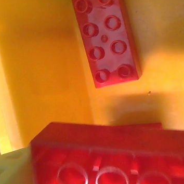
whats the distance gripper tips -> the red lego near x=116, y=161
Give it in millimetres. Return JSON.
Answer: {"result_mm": 21}
